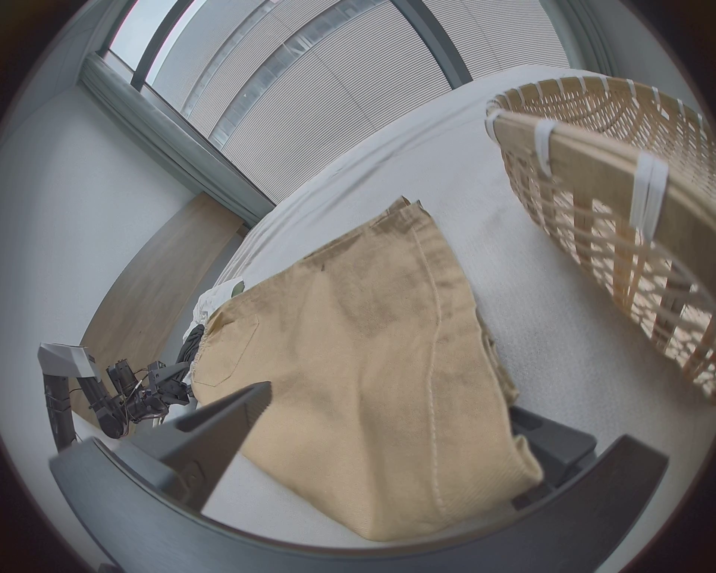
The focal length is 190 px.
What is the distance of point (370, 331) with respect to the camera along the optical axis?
0.13 meters

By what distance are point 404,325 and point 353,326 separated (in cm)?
4.0

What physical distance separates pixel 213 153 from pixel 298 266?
4.518 feet

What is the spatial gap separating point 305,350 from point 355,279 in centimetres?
7.5

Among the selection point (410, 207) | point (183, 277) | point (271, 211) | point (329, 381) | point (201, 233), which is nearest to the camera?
point (329, 381)

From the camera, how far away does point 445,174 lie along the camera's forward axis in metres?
0.20

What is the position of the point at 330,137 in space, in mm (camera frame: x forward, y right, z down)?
(917, -150, -846)

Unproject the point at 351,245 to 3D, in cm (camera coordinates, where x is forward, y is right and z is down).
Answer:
(20.8, -0.6, -4.6)

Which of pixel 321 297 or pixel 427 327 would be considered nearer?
pixel 427 327

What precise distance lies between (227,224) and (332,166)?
883 mm

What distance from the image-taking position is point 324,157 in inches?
39.47

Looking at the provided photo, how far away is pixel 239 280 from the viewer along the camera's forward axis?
1.672ft

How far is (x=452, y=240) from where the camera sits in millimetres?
142

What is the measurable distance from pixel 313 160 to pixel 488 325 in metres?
1.26

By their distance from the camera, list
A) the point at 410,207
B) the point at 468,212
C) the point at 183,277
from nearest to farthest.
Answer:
the point at 468,212
the point at 410,207
the point at 183,277

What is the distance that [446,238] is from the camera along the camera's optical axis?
147 mm

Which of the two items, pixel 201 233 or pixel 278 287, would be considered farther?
pixel 201 233

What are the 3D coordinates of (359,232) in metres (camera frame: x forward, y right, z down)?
(0.211, 0.003, -0.061)

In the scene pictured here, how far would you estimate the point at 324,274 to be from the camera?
0.20 m

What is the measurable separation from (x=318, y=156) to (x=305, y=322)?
3.836 ft

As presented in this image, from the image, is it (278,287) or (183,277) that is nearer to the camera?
(278,287)

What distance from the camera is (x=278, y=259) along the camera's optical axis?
408mm

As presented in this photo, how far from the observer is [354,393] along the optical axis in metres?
0.10
